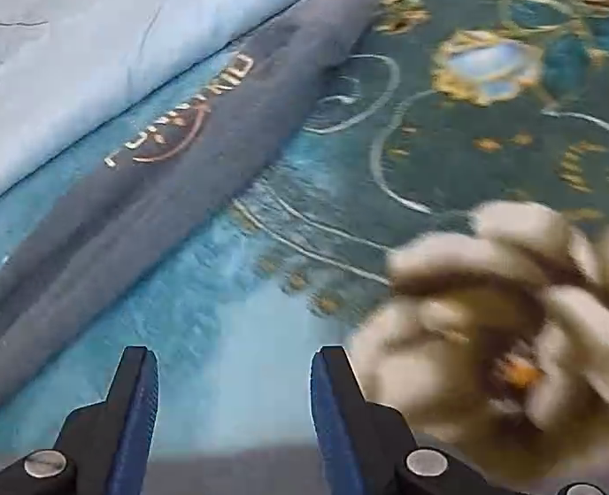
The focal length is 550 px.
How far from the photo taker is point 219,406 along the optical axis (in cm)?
27.1

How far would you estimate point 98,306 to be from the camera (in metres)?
0.38

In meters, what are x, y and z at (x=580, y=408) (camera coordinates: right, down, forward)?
(0.106, 0.061, 0.182)

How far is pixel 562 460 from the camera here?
17.4 centimetres

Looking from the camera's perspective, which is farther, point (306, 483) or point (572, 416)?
point (306, 483)

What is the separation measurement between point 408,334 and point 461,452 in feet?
0.20

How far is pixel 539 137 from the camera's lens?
0.27m

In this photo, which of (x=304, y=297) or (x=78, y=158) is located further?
(x=78, y=158)

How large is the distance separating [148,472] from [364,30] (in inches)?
13.97

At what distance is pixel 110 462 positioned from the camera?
0.262 ft

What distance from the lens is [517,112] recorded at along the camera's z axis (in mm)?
283

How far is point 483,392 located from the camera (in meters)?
0.21

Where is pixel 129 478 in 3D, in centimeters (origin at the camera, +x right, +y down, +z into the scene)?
(-2.8, 3.9, 8.2)

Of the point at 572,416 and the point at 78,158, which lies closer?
the point at 572,416

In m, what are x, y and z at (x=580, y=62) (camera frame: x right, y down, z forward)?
(0.166, -0.105, 0.278)

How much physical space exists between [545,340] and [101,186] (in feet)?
1.15

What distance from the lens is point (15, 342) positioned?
15.26 inches

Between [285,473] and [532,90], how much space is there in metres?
0.24

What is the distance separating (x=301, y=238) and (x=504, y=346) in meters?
0.14

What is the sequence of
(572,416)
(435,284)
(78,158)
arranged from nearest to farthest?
(572,416) → (435,284) → (78,158)

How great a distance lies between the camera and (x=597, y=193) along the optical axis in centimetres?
22.9

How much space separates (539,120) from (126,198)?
30.2cm

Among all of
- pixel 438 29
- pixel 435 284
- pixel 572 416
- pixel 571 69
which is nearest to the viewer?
pixel 572 416
